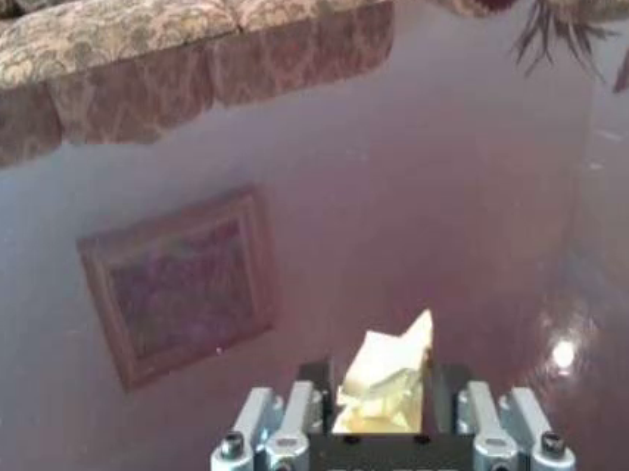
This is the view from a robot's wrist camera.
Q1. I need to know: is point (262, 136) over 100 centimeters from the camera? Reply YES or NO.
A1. NO

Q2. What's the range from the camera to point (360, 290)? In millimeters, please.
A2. 326 millimeters

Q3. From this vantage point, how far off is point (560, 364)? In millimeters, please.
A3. 261 millimeters

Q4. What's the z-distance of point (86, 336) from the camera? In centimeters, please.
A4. 32.9 centimeters

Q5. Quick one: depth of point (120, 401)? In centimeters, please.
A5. 28.5 centimeters

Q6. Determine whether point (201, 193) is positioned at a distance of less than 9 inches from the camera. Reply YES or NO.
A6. NO

